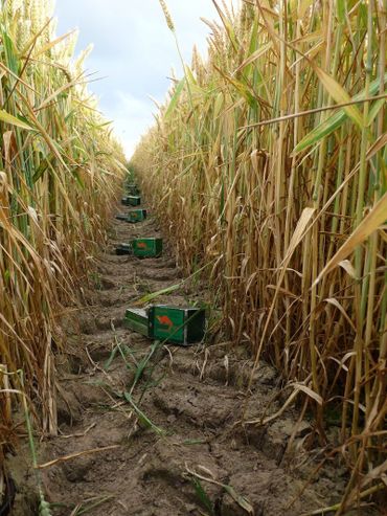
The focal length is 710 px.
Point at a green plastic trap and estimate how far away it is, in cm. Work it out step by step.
Position in the image: (167, 323)
Edges: (124, 318), (204, 327)
Size in pixels = √((204 - 124)² + (327 - 318)²) = 81 px
True size ≈ 19.0 cm
Distance = focal length × true size / size in pixels = 710 × 19.0 / 81 = 166.5 cm
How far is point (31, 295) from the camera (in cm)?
137.3
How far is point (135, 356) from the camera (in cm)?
166.9
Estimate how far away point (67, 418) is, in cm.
143.1
